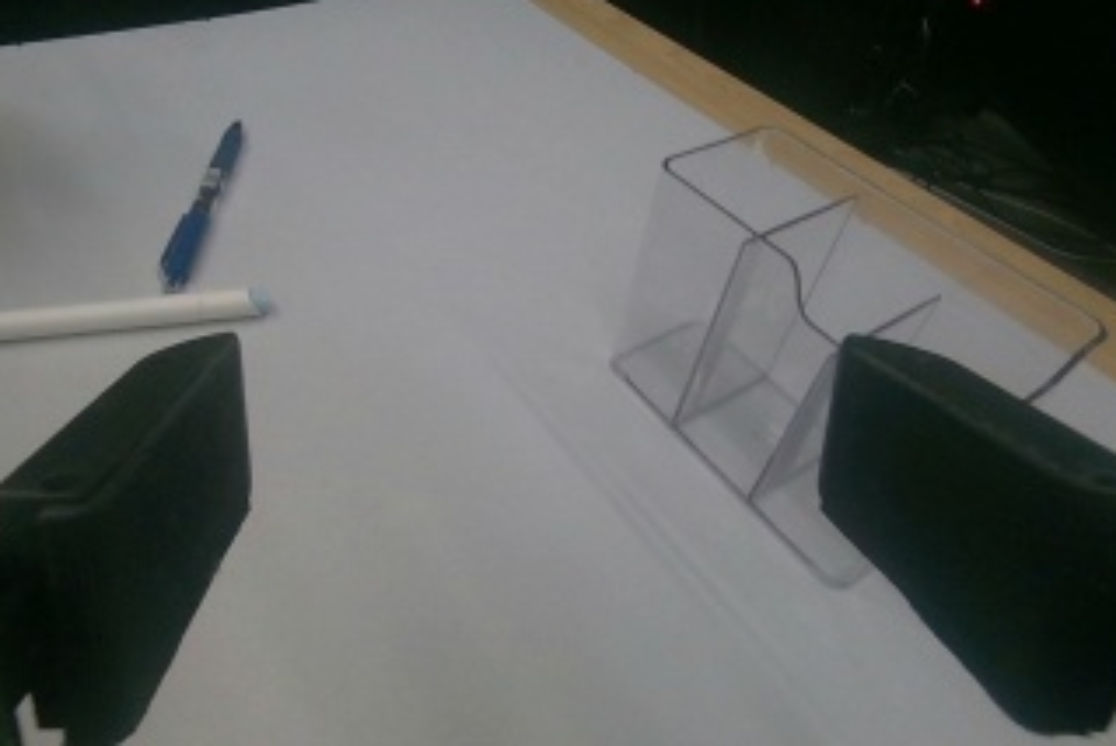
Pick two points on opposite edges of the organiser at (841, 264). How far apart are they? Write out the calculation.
Real span ≈ 11.6 cm
Edges: (689, 444), (919, 214)
Span in pixels = √((919 − 689)² + (444 − 214)²) = 325 px
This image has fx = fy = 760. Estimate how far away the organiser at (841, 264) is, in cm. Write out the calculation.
Depth = focal length × real span ÷ span in pixels = 760 × 11.6 ÷ 325 = 27.1 cm
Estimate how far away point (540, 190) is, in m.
0.432
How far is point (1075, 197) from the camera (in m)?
1.720
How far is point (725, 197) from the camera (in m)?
0.287
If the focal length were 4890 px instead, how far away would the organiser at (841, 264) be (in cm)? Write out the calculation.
Depth = focal length × real span ÷ span in pixels = 4890 × 11.6 ÷ 325 = 174.5 cm
